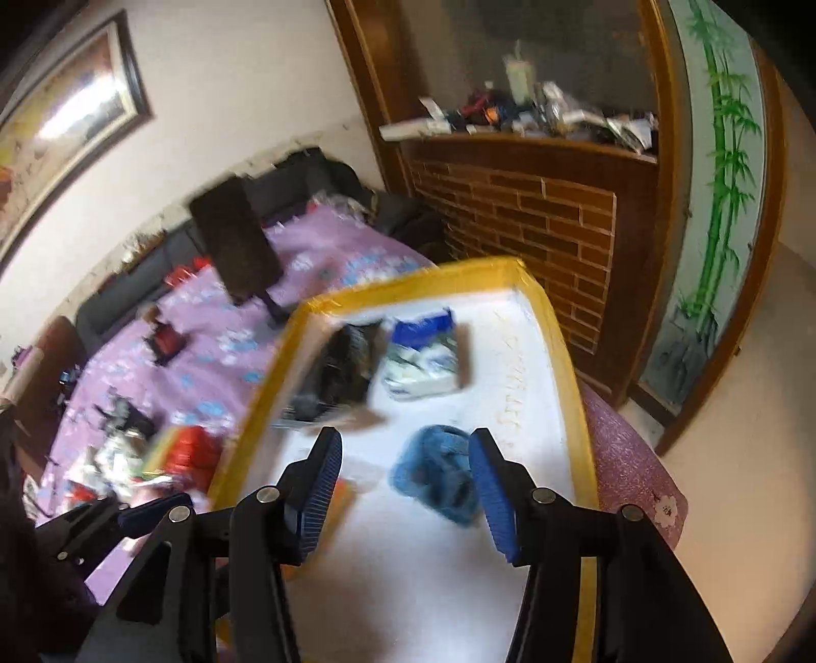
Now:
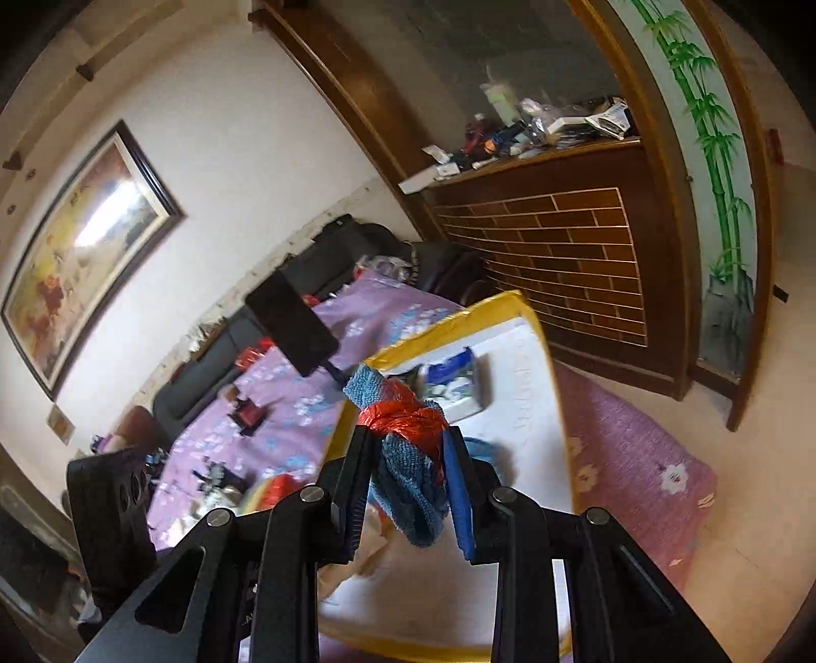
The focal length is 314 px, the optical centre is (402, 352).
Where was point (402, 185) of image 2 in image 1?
[383, 130]
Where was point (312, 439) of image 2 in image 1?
[232, 383]
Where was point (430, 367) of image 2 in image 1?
[397, 324]
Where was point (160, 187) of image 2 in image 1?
[137, 83]
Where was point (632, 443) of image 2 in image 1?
[630, 466]
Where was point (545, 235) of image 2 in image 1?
[522, 217]
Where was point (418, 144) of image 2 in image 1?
[414, 94]
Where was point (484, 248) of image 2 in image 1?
[450, 212]
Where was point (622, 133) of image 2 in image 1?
[641, 148]
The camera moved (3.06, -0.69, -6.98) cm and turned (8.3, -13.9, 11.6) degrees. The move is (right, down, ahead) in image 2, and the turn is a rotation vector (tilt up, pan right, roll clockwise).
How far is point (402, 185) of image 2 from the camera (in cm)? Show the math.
In image 1: (383, 130)
Lens distortion: too large to triangulate
Estimated depth ≈ 137.4 cm
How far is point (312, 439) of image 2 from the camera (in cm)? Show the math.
In image 1: (232, 383)
Lens distortion: too large to triangulate
Estimated depth ≈ 41.9 cm
